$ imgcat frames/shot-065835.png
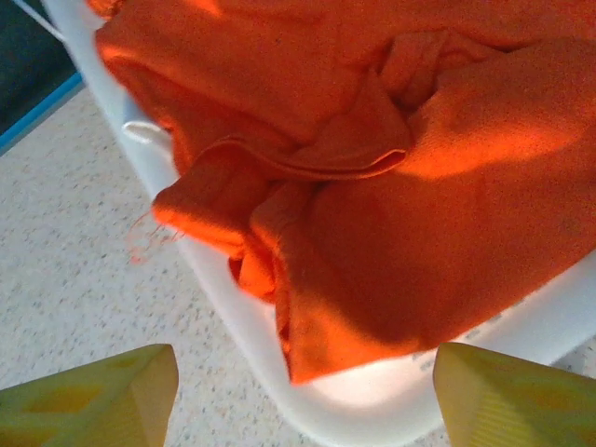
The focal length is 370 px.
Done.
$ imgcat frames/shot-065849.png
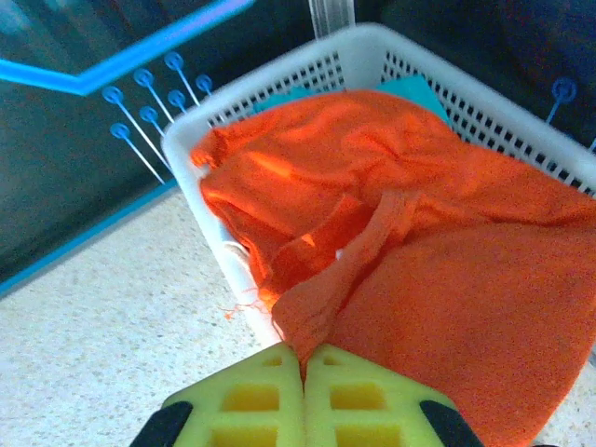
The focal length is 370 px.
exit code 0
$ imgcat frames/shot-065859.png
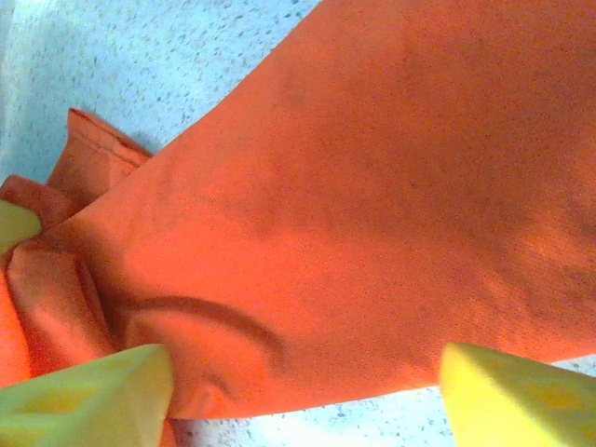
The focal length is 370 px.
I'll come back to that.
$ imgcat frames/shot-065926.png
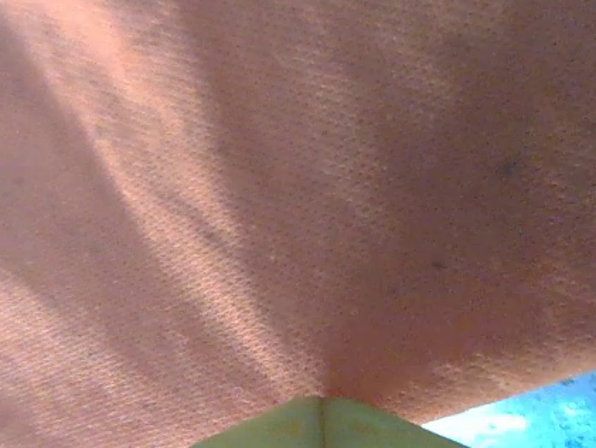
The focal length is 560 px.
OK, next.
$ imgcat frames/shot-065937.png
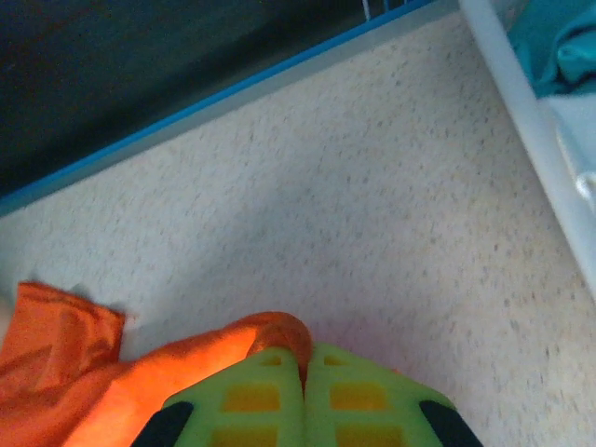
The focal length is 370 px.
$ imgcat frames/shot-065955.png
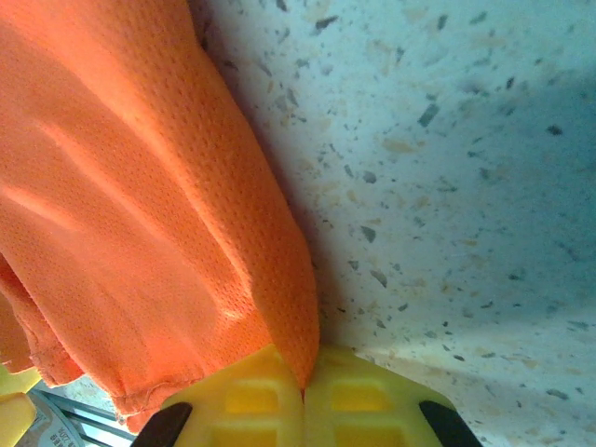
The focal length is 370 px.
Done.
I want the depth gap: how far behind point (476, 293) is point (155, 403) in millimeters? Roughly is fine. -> 70 mm
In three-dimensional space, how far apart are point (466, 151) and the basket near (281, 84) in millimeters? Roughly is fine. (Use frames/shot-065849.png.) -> 213 mm
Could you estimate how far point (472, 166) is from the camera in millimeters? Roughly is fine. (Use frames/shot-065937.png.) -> 283 mm
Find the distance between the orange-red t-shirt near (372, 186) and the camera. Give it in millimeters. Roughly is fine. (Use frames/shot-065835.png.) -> 153 mm
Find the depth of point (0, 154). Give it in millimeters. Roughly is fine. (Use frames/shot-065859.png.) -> 323 mm
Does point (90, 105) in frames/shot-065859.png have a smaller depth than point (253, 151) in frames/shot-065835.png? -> no
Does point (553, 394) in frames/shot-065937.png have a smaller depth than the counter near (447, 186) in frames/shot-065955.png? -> no
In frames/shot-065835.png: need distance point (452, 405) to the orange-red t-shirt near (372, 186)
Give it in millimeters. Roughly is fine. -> 91 mm
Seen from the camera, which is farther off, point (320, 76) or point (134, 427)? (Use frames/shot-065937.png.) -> point (320, 76)
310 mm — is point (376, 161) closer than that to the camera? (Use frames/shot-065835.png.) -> yes
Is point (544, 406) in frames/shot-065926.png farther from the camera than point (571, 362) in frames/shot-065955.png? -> yes
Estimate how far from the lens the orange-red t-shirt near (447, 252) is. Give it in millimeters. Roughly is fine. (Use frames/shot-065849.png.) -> 205 mm
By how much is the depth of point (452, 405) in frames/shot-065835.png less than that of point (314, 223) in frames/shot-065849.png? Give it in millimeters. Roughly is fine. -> 191 mm
